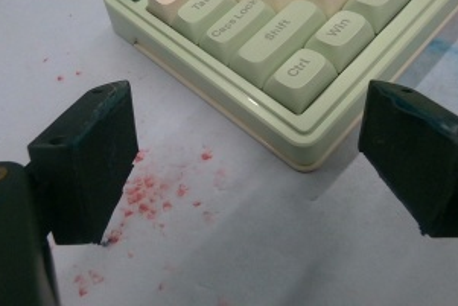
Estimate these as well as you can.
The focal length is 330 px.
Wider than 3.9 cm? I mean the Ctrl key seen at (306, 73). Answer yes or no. No
